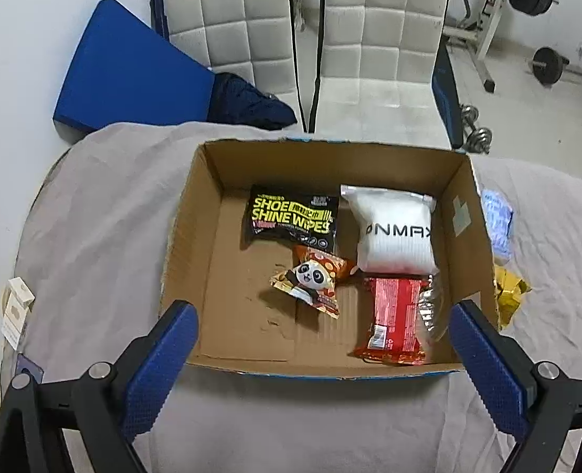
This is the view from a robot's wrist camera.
Tell me which of the blue mat located at [120, 74] and the yellow packet located at [510, 292] sits nearer to the lens. -> Weighing the blue mat located at [120, 74] against the yellow packet located at [510, 292] for camera distance, the nearer is the yellow packet.
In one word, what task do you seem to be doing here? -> Packing
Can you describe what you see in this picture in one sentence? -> An open cardboard box holding several packets sits on a surface covered with grey cloth, with two gripper arms reaching in from the bottom corners and exercise weights in the background.
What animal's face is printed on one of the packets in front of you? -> A panda's face
